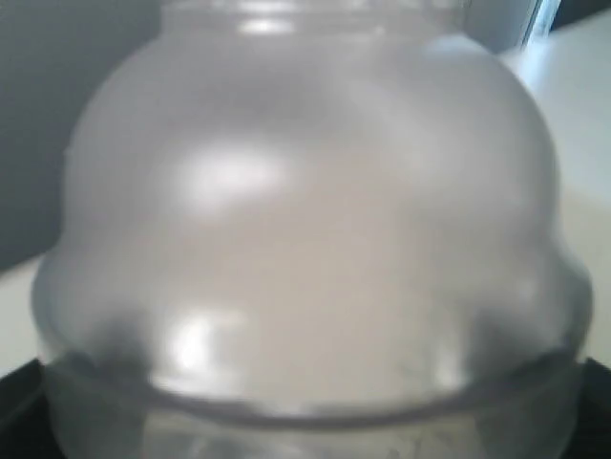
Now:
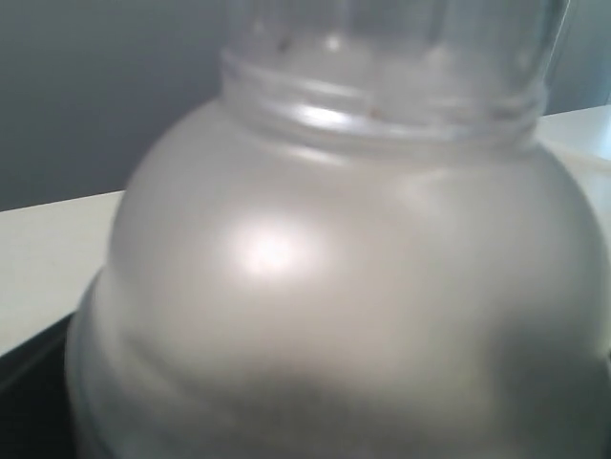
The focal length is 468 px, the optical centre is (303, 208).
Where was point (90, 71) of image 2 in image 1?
[15, 127]
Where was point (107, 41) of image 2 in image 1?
[27, 98]
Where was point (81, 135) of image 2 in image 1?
[17, 184]
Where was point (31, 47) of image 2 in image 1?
out of view
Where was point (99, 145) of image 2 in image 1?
[35, 189]
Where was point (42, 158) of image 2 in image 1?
out of view
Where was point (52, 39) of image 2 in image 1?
out of view
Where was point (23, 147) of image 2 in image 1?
out of view
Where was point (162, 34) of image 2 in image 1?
[79, 82]
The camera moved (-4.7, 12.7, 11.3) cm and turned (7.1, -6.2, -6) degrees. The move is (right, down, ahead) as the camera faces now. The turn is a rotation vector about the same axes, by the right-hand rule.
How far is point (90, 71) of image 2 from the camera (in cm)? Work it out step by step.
In image 1: (15, 127)
Lens distortion: small
With the camera's turn undone = (15, 127) rotated by (-7.1, 6.2, 6) degrees = (91, 164)
Shift in y = 164 - 71 = 93 px
Pixels from centre = 164 - 208 = -44 px
Depth = (focal length * move down - pixels from centre * move ahead) / shift = (468 * 12.7 - (-44) * 11.3) / 93 = (5943.6 - (-497.2)) / 93 = 6440.8 / 93 = 69.3 cm
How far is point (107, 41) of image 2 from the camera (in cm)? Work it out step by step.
In image 1: (27, 98)
Lens distortion: small
With the camera's turn undone = (27, 98) rotated by (-7.1, 6.2, 6) degrees = (106, 138)
Shift in y = 138 - 41 = 97 px
Pixels from centre = 138 - 208 = -70 px
Depth = (focal length * move down - pixels from centre * move ahead) / shift = (468 * 12.7 - (-70) * 11.3) / 97 = (5943.6 - (-791)) / 97 = 6734.6 / 97 = 69.4 cm
